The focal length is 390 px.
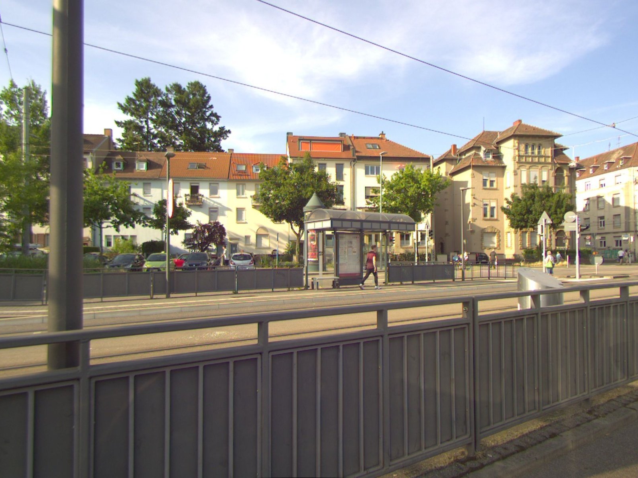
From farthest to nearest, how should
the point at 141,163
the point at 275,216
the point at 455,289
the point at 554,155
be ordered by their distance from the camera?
the point at 554,155, the point at 141,163, the point at 275,216, the point at 455,289

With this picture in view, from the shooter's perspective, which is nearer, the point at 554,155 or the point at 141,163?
the point at 141,163

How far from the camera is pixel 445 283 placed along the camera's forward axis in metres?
15.7

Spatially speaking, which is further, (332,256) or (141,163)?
(141,163)

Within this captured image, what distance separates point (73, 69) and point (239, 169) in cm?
4891

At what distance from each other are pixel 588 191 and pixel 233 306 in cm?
7943

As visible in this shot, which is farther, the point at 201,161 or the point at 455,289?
the point at 201,161

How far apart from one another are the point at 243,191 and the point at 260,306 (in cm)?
3863

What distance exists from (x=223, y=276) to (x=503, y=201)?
47881mm

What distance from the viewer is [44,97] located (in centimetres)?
131

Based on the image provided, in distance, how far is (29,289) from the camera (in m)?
10.7

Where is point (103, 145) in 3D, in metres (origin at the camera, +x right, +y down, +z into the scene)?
(-27.39, -11.35, 49.02)

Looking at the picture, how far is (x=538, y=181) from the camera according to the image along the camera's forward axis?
51.5m

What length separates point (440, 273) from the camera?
19.7 metres

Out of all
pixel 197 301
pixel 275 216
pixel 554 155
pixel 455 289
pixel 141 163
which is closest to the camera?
pixel 197 301

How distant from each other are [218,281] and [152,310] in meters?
4.03

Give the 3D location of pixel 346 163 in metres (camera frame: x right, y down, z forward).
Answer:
(3.41, -9.22, 49.84)

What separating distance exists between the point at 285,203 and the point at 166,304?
2773 centimetres

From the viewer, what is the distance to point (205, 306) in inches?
410

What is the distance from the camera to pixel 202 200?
47.3 meters

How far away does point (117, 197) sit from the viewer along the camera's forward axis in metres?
23.0

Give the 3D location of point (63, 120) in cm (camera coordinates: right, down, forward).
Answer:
(-86, -38, 130)

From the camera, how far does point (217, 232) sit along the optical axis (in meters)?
41.7
